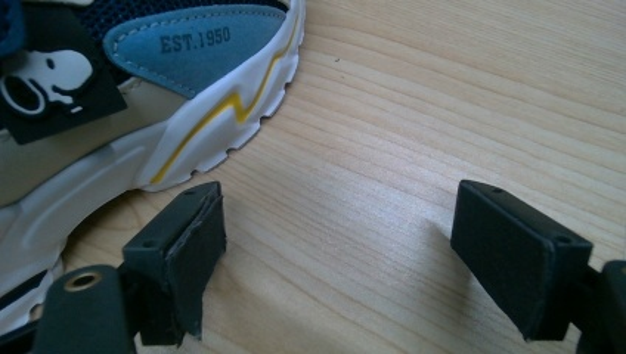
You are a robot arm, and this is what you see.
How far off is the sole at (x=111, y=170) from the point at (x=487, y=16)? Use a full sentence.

In the real scene, the point at (x=487, y=16) and the sole at (x=111, y=170) are separated by 18.2 cm, point to point.

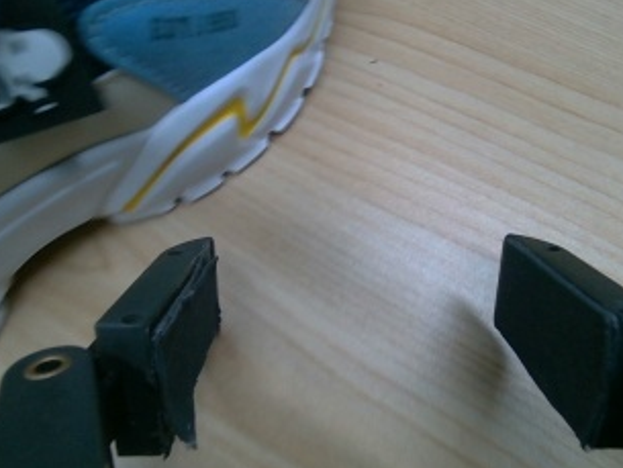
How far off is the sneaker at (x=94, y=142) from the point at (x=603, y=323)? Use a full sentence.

In the real scene, the point at (x=603, y=323) and the sneaker at (x=94, y=142) are separated by 10.0 cm, point to point.

